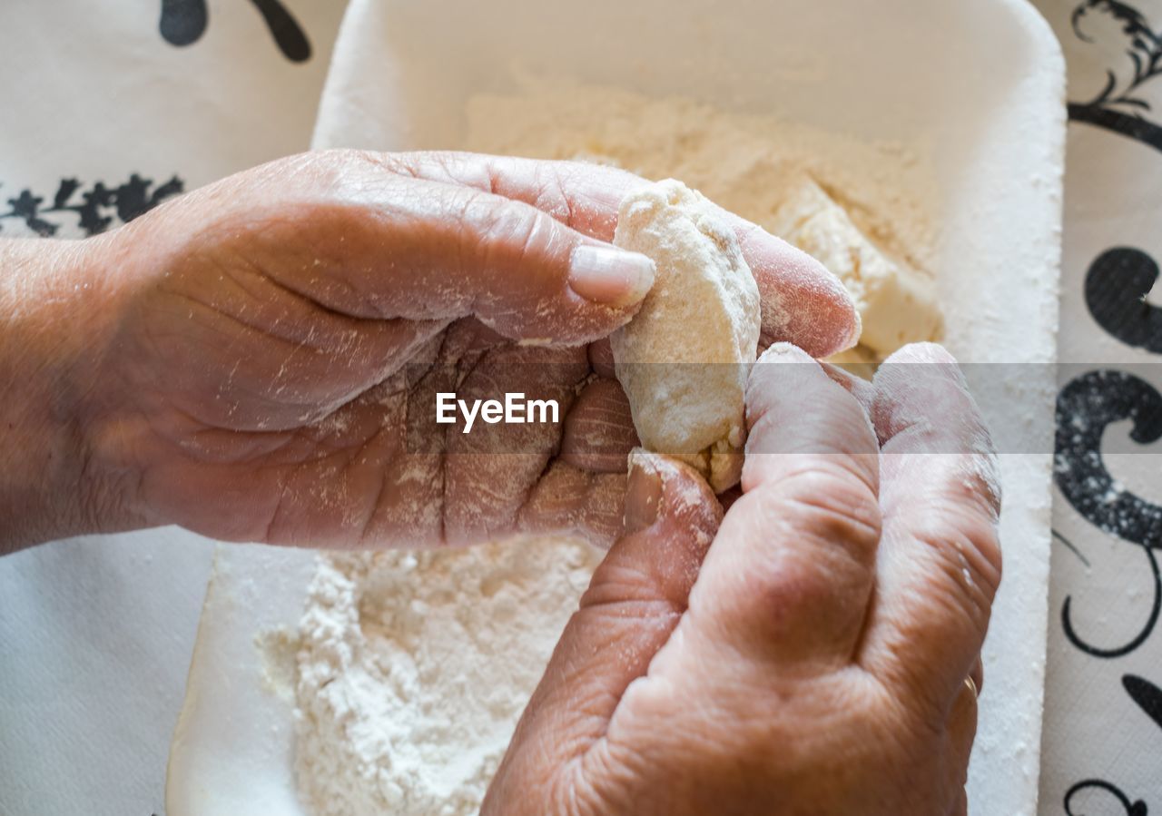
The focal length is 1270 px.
gripper opening for the shaped dough ball @ (689,330):
2.5 cm
the shaped dough ball @ (689,330) major axis length:
5.2 cm
the shaped dough ball @ (689,330) camera depth:
20.8 cm
